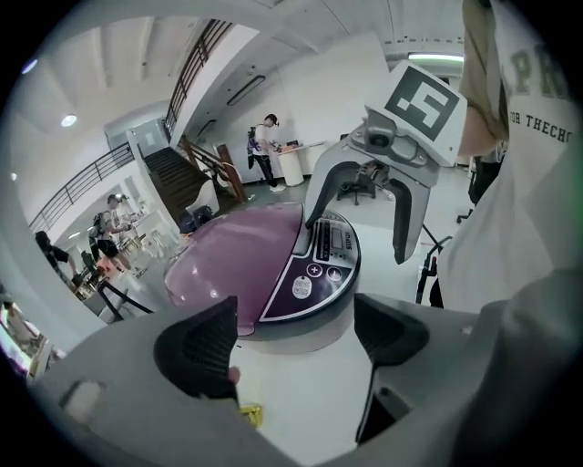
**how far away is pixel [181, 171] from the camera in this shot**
roughly 301 centimetres

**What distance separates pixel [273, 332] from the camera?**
roughly 11 centimetres

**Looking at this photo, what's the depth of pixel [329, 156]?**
roughly 14 centimetres

